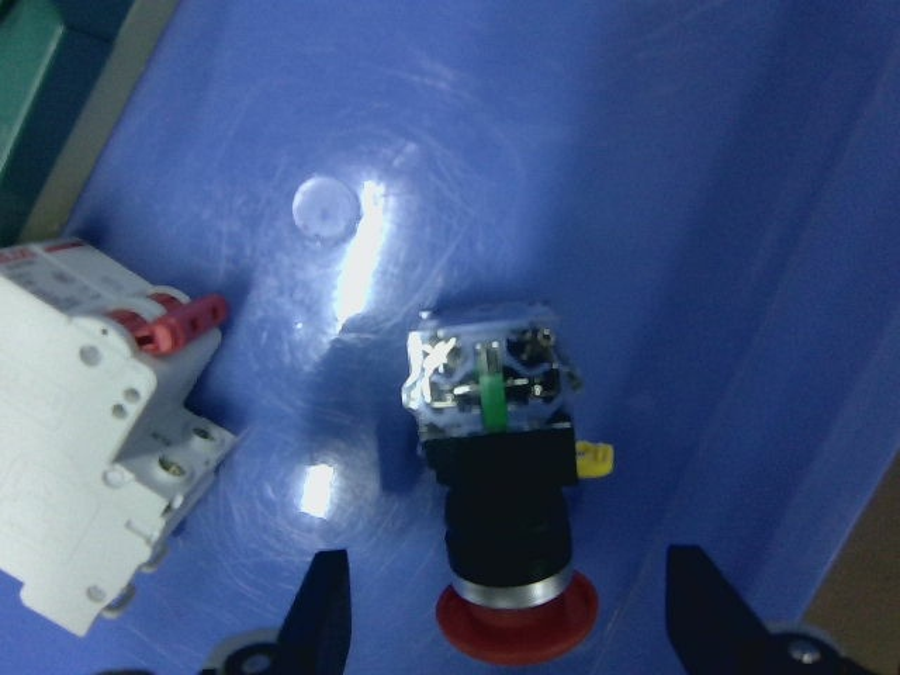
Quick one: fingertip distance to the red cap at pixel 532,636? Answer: 0.022m
